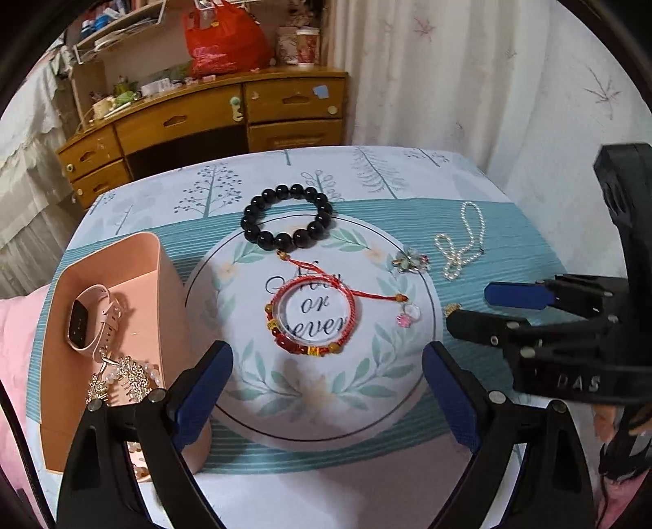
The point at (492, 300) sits 17 centimeters from the camera.
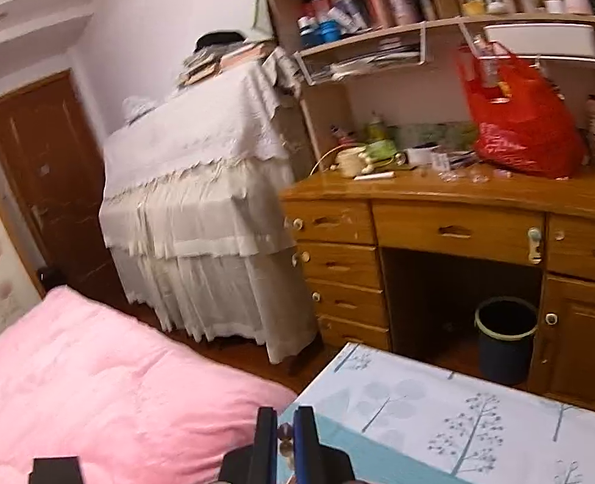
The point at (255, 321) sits 151 centimeters from the camera.
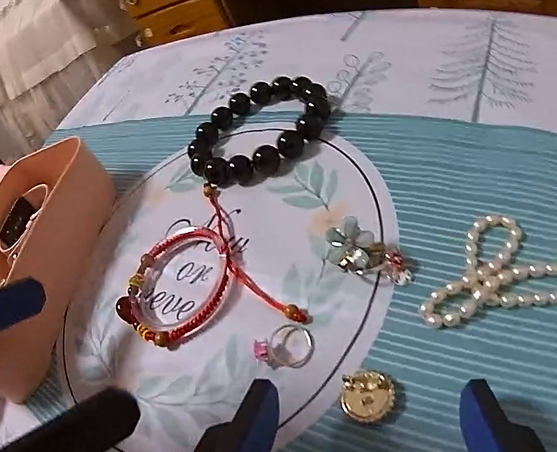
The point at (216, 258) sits 20 centimeters from the camera.
